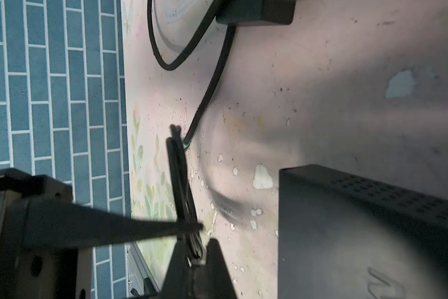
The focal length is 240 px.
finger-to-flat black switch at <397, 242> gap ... 72 mm.
